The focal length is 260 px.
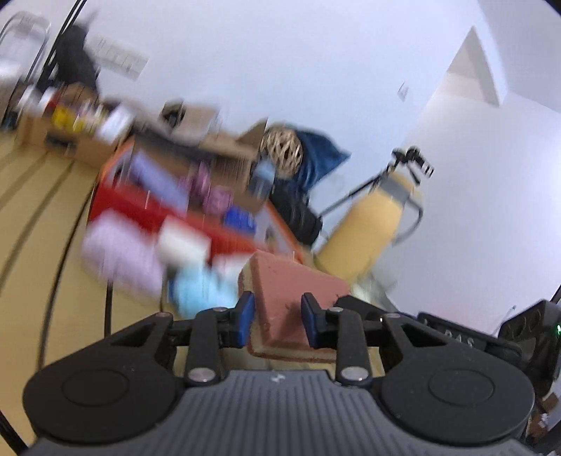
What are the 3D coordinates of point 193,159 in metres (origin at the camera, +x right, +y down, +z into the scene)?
(-0.184, -0.162, 0.527)

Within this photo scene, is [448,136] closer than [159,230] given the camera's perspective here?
No

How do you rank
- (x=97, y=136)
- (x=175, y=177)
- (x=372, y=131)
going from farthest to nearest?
(x=372, y=131)
(x=175, y=177)
(x=97, y=136)

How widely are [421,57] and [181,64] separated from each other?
52.80 inches

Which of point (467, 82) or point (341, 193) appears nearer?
point (341, 193)

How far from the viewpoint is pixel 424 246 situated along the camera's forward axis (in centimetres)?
206.0

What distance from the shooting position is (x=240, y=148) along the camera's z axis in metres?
0.68

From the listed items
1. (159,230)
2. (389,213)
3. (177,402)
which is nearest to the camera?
(177,402)

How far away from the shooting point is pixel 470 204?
6.004 feet

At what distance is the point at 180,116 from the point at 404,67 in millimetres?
1254

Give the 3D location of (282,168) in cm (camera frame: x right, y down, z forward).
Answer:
(1.4, -25.9, 101.6)

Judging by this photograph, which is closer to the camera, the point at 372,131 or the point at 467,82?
the point at 372,131

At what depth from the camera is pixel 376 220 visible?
0.59 metres

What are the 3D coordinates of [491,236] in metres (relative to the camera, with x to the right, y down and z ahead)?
(1.762, 0.021, 1.650)

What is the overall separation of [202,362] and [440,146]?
2756mm

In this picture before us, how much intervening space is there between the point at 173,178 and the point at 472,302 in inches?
87.87

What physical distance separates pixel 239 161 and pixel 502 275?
2133 millimetres

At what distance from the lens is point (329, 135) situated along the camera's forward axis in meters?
1.21

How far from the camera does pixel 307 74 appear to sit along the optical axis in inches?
39.23

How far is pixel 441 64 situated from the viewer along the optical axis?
1.20 metres

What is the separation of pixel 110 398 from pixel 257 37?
1134mm

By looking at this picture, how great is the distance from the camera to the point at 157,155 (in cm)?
45.1

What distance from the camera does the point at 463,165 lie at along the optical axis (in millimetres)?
1930
